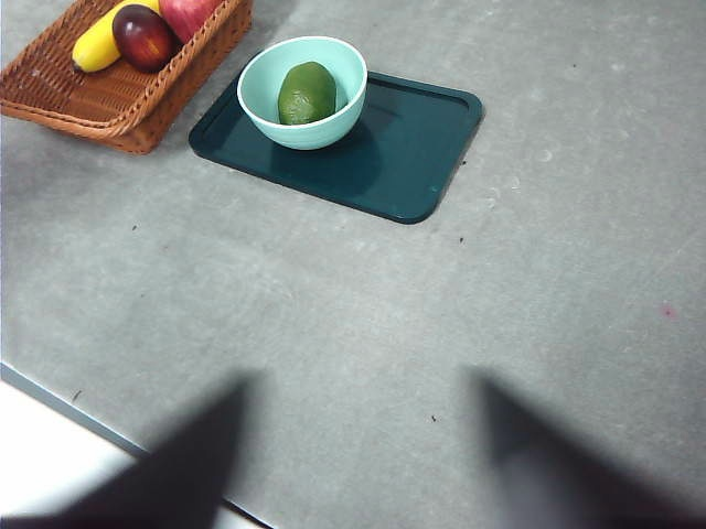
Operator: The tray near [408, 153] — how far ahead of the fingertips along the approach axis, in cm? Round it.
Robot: Roughly 37 centimeters.
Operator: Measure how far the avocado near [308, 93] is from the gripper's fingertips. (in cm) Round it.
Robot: I estimate 38 centimeters.
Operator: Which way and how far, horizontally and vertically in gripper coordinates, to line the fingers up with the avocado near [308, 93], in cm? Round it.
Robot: You'd move 5 centimeters left and 5 centimeters up.
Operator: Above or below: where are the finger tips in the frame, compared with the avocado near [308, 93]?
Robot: The finger tips appear below the avocado near [308, 93] in the frame.
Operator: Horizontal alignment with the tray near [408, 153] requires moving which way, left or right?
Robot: Should be right.
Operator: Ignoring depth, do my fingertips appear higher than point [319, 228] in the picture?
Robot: No.
